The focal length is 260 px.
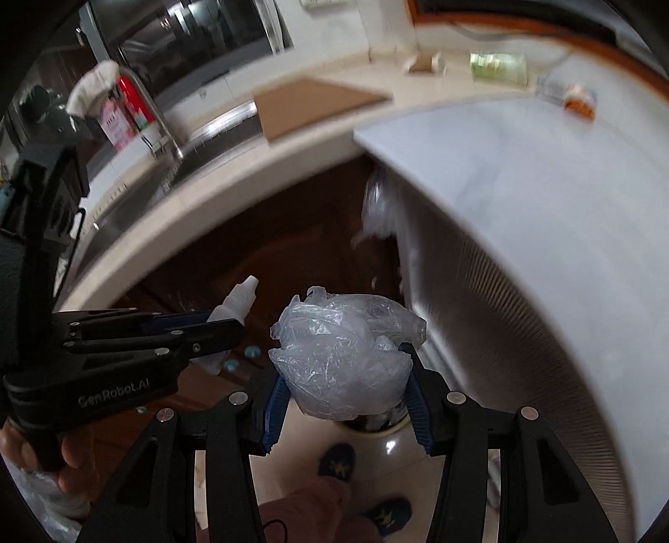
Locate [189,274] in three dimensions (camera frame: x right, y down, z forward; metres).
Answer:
(-0.224, -0.017, 0.338)

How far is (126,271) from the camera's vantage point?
26.6 cm

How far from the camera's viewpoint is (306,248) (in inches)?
15.33

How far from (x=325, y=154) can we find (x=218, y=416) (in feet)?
0.941

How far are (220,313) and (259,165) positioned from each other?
19.3 centimetres

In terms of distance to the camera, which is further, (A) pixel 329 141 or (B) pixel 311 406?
(A) pixel 329 141

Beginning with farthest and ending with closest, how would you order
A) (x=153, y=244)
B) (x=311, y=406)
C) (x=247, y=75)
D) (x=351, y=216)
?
(x=247, y=75) > (x=351, y=216) > (x=153, y=244) > (x=311, y=406)

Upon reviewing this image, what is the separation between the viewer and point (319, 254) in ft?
1.341

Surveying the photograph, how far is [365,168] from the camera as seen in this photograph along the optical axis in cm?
30.9

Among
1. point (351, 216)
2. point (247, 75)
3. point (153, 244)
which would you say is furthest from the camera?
point (247, 75)

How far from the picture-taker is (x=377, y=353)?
10.5 cm

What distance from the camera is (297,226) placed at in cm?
35.1

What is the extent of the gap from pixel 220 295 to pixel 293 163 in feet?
0.798

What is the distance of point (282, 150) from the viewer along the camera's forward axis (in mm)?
256

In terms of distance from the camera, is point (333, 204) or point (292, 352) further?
point (333, 204)

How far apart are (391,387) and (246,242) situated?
0.299 m

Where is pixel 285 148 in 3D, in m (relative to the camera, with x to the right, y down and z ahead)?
(-0.061, -0.152, 0.256)

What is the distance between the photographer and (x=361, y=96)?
0.294 m

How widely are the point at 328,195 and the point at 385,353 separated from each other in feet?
0.882

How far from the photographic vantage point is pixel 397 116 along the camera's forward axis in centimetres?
23.5

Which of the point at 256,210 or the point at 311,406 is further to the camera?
the point at 256,210

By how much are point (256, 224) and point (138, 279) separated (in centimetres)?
19.5

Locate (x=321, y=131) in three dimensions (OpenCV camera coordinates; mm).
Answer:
(-21, -175, 257)
